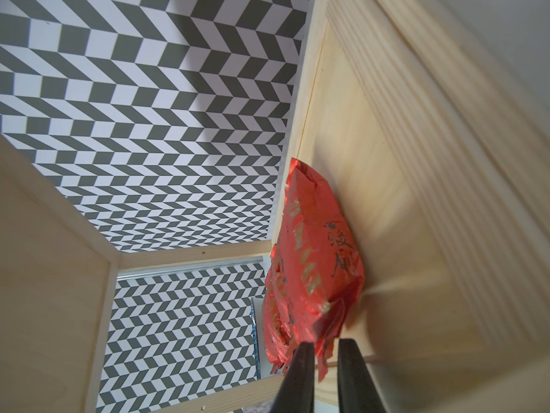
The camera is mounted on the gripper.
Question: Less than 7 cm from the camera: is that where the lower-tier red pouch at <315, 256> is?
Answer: nope

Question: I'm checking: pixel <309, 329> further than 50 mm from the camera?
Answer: yep

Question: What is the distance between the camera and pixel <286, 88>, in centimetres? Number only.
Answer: 29.3

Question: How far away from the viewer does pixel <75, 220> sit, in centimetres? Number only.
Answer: 23.2

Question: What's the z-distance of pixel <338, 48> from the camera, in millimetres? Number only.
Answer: 106

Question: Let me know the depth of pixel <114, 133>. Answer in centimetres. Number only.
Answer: 34.1

